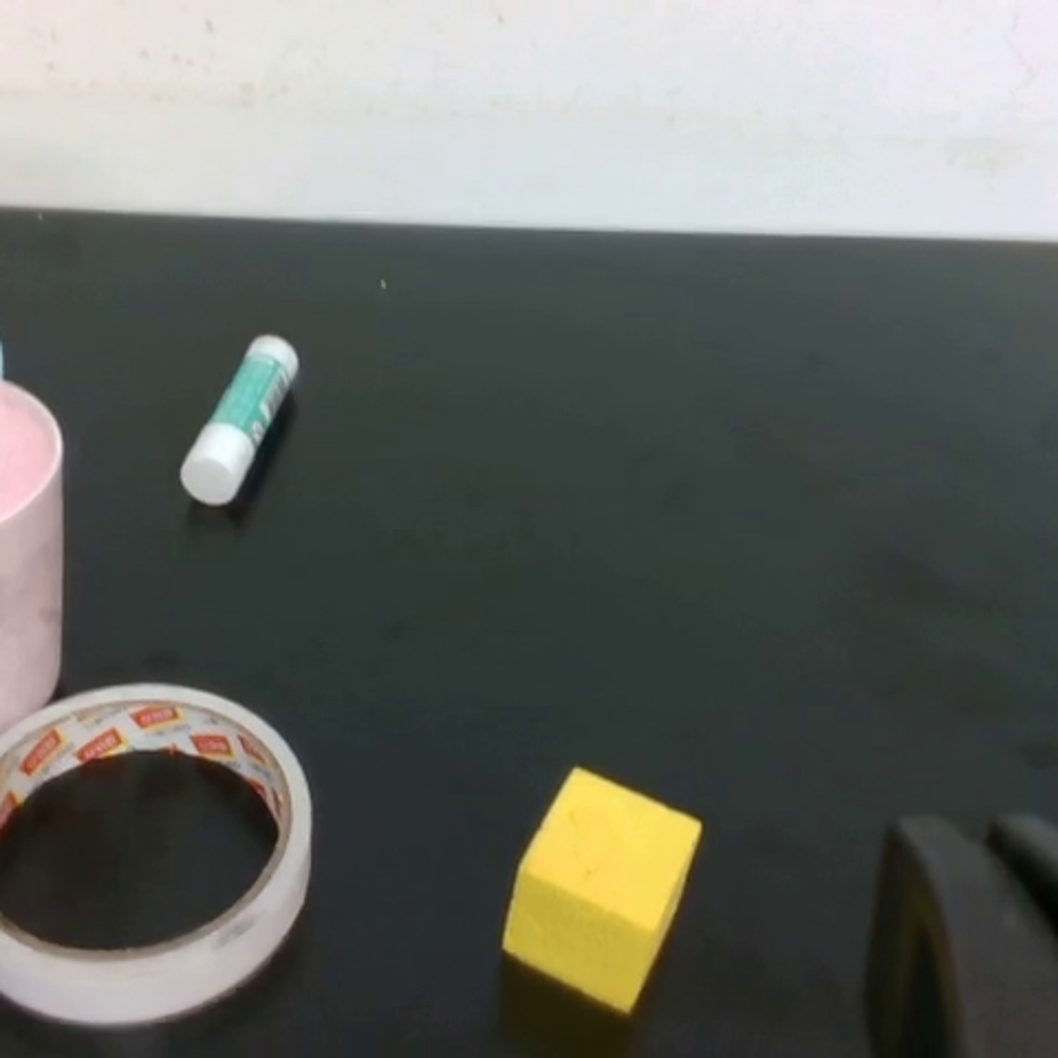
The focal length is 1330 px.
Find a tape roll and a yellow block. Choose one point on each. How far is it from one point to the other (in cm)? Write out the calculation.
Tape roll: at (155, 981), depth: about 31.1 cm
Yellow block: at (602, 876), depth: about 30.6 cm
Offset across the image: about 10.7 cm
Depth offset = 31.1 - 30.6 = 0.5 cm
Straight-line distance = sqrt(offset across the image^2 + depth offset^2) = sqrt(10.7^2 + 0.5^2) = 10.7 cm
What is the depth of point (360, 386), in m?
0.51
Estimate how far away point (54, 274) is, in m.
0.55
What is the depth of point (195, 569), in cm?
42.6
